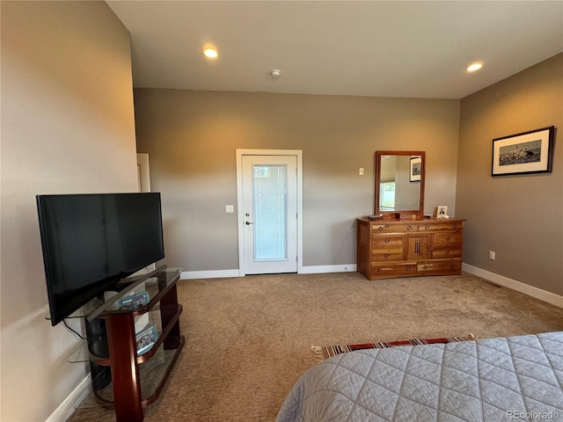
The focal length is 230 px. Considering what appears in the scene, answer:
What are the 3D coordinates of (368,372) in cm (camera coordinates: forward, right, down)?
(92, 34, 64)

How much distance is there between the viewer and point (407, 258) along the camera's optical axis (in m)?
3.52

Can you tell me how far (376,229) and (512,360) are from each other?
2552mm

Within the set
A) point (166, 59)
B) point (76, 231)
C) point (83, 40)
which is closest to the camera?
point (76, 231)

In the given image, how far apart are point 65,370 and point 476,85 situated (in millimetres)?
5461

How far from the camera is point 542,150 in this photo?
281cm

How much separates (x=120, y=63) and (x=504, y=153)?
15.6 ft

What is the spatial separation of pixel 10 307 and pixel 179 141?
2.76 m

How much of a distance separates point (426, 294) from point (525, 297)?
1171 mm

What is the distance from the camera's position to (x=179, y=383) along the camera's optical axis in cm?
165

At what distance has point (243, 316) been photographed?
256 centimetres

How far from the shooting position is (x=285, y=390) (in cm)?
158

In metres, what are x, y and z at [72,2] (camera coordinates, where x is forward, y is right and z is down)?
(1.53, -1.39, -1.39)

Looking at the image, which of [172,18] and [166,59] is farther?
[166,59]

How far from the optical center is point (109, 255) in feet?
4.96

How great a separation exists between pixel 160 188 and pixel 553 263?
519 cm

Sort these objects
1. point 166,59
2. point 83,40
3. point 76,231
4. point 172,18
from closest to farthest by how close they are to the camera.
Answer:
1. point 76,231
2. point 83,40
3. point 172,18
4. point 166,59

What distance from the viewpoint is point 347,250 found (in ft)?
12.7

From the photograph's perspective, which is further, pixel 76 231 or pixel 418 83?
pixel 418 83

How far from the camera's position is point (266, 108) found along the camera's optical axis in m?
3.56

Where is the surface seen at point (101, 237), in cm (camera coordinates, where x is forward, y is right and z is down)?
(145, -114, 17)

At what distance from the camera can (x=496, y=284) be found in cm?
331

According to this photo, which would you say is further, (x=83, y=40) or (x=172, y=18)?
(x=172, y=18)
